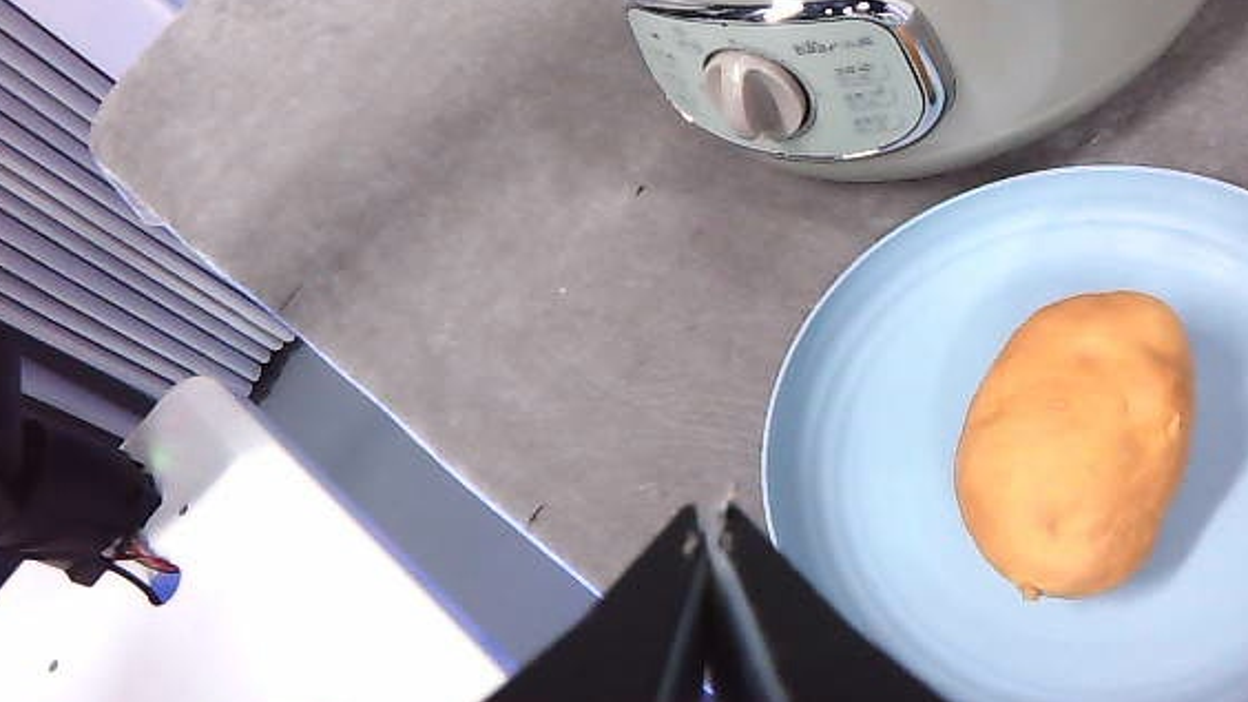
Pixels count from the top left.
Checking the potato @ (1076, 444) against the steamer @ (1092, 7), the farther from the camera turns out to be the steamer.
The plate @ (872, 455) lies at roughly 355 mm from the camera.
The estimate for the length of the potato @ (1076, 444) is 95 mm.
